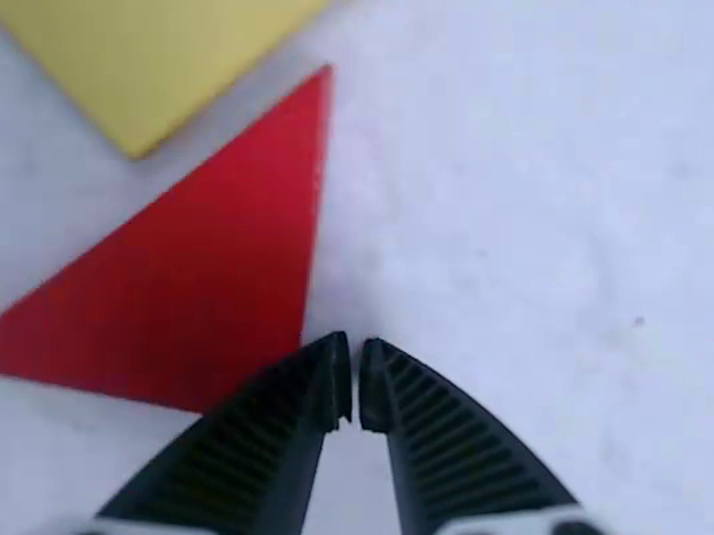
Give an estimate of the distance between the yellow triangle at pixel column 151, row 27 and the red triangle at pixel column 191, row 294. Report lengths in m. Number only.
0.046
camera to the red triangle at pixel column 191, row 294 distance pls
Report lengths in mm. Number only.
111
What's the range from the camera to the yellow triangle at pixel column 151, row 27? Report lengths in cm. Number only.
9.4
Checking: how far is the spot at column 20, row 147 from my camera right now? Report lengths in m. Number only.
0.110
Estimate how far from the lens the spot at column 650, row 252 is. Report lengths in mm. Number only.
116
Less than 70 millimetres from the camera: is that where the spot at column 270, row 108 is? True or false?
False
